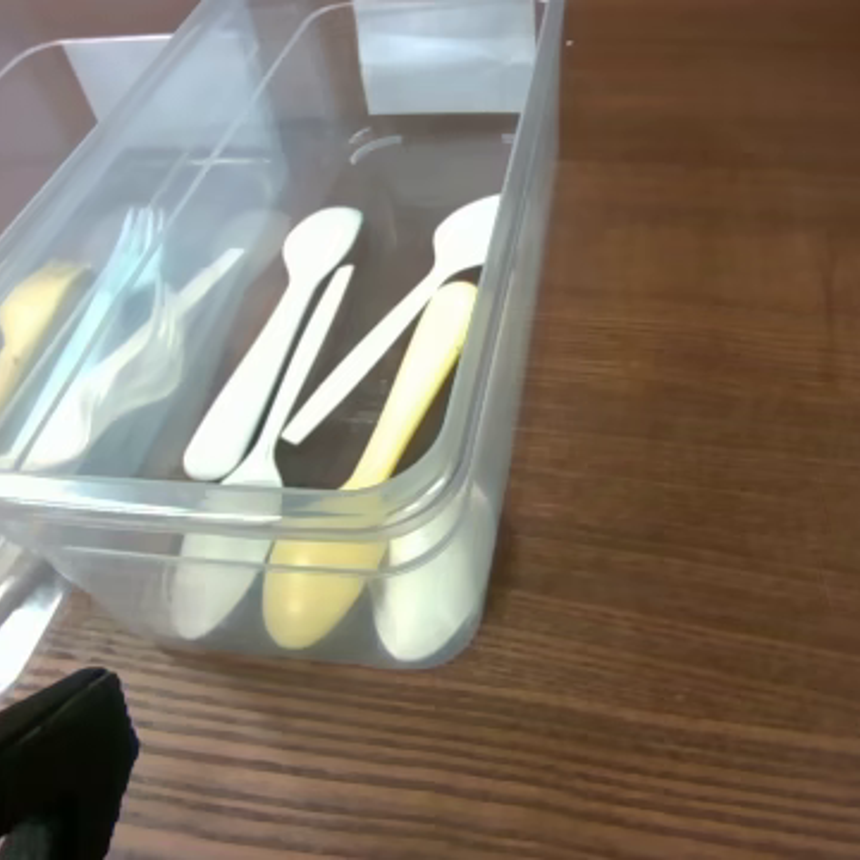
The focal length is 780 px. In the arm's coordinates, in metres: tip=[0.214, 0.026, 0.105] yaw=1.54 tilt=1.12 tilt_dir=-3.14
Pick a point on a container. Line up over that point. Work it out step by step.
Container: at (381, 115)
Spot straight below the gripper: below the picture
Offset right in the picture: about -0.076 m
Offset up in the picture: about 0.358 m
Picture right, in the arm's axes = (cos(yaw), sin(yaw)) = (cos(1.54), sin(1.54)) = (0.031, 1.000)
Picture up, in the arm's axes = (-sin(yaw), cos(yaw)) = (-1.000, 0.031)
Move = offset right * picture right + offset up * picture up = -0.076 * (0.031, 1.000) + 0.358 * (-1.000, 0.031) = (-0.360, -0.065) m
New position = tip + move = (0.214, 0.026) + (-0.360, -0.065) = (-0.146, -0.039) m
Distance to move = sqrt((-0.360)^2 + (-0.065)^2) = 0.366 m
Already lined up (within 0.02 m)? 0.366 >= 0.02, so no
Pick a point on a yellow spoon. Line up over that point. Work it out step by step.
Yellow spoon: at (306, 598)
Spot straight below the gripper: below the picture
Offset right in the picture: about -0.054 m
Offset up in the picture: about 0.054 m
Picture right, in the arm's axes = (cos(yaw), sin(yaw)) = (cos(1.54), sin(1.54)) = (0.031, 1.000)
Picture up, in the arm's axes = (-sin(yaw), cos(yaw)) = (-1.000, 0.031)
Move = offset right * picture right + offset up * picture up = -0.054 * (0.031, 1.000) + 0.054 * (-1.000, 0.031) = (-0.056, -0.052) m
New position = tip + move = (0.214, 0.026) + (-0.056, -0.052) = (0.158, -0.026) m
Distance to move = sqrt((-0.056)^2 + (-0.052)^2) = 0.076 m
Already lined up (within 0.02 m)? 0.076 >= 0.02, so no
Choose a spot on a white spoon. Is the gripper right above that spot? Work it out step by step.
White spoon: at (316, 247)
Spot straight below the gripper: below the picture
Offset right in the picture: about -0.093 m
Offset up in the picture: about 0.248 m
Picture right, in the arm's axes = (cos(yaw), sin(yaw)) = (cos(1.54), sin(1.54)) = (0.031, 1.000)
Picture up, in the arm's axes = (-sin(yaw), cos(yaw)) = (-1.000, 0.031)
Move = offset right * picture right + offset up * picture up = -0.093 * (0.031, 1.000) + 0.248 * (-1.000, 0.031) = (-0.251, -0.085) m
New position = tip + move = (0.214, 0.026) + (-0.251, -0.085) = (-0.037, -0.059) m
Distance to move = sqrt((-0.251)^2 + (-0.085)^2) = 0.265 m
Lined up (within 0.02 m)? 0.265 >= 0.02, so no
